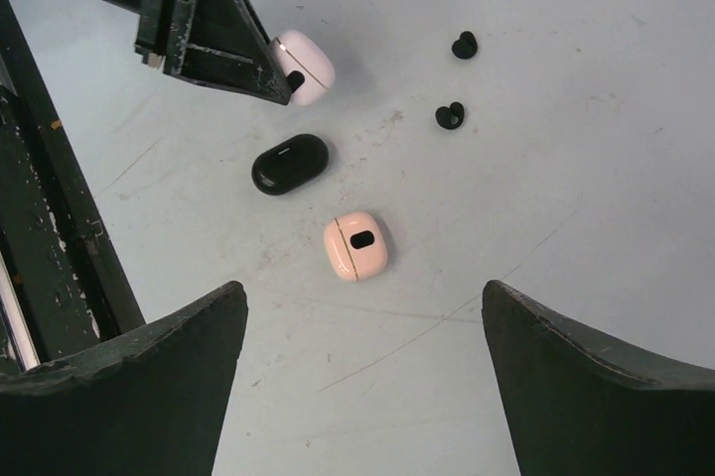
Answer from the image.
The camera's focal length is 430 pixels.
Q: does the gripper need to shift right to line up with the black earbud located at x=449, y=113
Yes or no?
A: Yes
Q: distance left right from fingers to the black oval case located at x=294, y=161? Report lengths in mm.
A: Something like 56 millimeters left.
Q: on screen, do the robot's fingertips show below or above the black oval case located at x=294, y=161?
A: The robot's fingertips appear below the black oval case located at x=294, y=161 in the picture.
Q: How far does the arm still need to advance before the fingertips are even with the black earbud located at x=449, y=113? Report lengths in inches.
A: 9 inches in the pointing direction.
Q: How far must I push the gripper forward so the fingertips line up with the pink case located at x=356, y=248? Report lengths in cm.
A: Roughly 12 centimeters ahead of the tips.
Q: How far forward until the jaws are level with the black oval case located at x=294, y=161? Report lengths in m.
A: 0.19 meters in the pointing direction.
